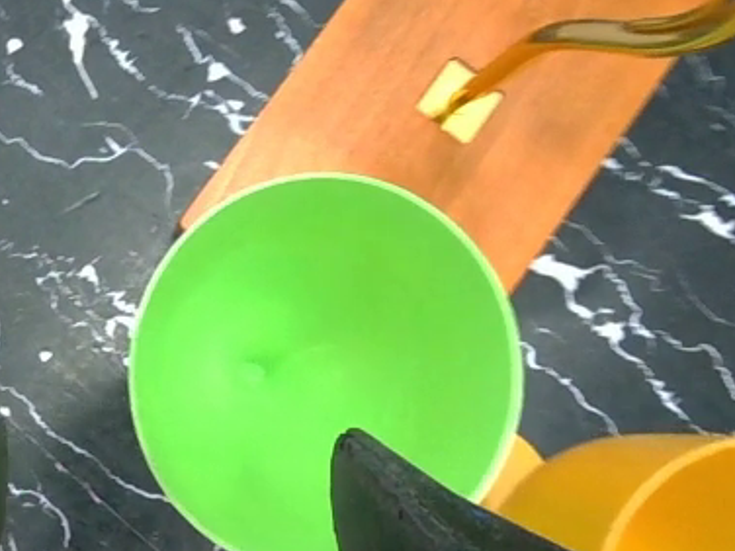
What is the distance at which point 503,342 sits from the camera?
19.0 cm

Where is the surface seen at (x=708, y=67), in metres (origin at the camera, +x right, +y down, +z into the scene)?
(0.140, -0.087, 0.406)

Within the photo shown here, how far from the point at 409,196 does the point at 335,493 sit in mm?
66

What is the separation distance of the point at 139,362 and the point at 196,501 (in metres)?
0.034

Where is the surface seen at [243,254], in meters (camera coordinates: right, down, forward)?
(-0.031, -0.005, 0.207)

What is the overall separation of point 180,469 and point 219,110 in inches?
7.81

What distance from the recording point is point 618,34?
26.3 cm

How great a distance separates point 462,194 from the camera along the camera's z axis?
13.67 inches

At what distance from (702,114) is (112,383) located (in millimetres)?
274

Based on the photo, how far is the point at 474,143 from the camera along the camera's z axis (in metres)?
0.351

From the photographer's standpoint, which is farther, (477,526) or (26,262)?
(26,262)

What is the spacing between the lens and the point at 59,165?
0.325 m

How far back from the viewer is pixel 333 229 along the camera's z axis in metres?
0.203

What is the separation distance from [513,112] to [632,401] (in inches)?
5.09

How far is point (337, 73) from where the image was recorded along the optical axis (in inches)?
13.33

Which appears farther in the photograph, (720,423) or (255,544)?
(720,423)

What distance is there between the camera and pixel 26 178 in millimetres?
321

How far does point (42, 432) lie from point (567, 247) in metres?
0.229

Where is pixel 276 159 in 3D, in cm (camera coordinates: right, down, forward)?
(-3.6, -4.4, 32.8)

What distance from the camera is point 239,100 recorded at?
34.8 centimetres

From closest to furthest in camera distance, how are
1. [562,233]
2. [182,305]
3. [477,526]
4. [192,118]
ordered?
[477,526] → [182,305] → [192,118] → [562,233]

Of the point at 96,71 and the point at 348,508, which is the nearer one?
the point at 348,508

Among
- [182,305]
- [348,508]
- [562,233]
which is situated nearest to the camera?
[348,508]
